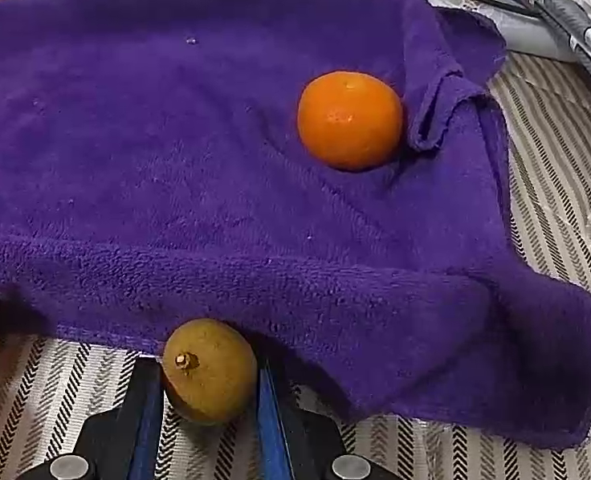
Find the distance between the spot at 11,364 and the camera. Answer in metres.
0.131 metres
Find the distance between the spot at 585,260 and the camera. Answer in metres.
0.166 metres
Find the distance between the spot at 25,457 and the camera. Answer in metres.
0.112 metres
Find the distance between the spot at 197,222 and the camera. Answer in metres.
0.166 metres
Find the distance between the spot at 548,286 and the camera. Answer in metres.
0.113 metres
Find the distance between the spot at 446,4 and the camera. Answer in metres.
0.258 metres
